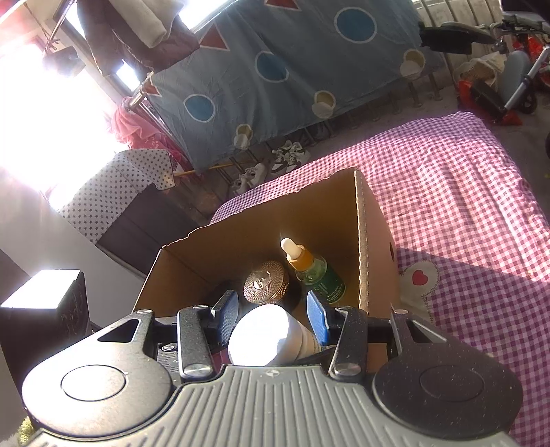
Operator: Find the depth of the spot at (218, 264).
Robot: 0.35 m
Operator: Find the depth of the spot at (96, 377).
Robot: 0.05 m
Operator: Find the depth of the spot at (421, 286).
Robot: 0.21 m
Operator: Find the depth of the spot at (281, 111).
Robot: 1.33 m
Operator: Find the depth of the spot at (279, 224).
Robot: 0.26 m
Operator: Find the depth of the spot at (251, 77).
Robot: 1.21 m
